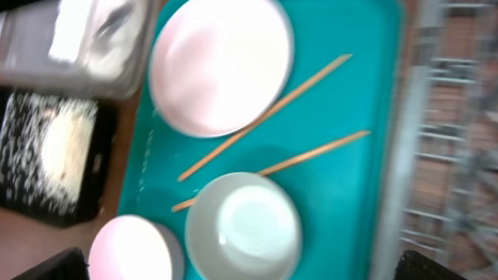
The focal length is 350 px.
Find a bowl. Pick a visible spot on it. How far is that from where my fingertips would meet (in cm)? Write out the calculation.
Where the fingertips would meet: pixel (238, 267), depth ≈ 9.5 cm
Bowl: pixel (244, 229), depth ≈ 37.9 cm
Ahead = object depth − fingertip depth = 37.9 − 9.5 = 28.4 cm
Right of the fingertips ≈ 0.5 cm
Down from the fingertips ≈ 6.2 cm
Total distance = √(ahead² + right² + down²) = √(28.4² + 0.5² + 6.2²) = 29.1 cm
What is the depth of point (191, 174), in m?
0.425
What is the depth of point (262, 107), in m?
0.390
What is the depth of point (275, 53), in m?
0.396
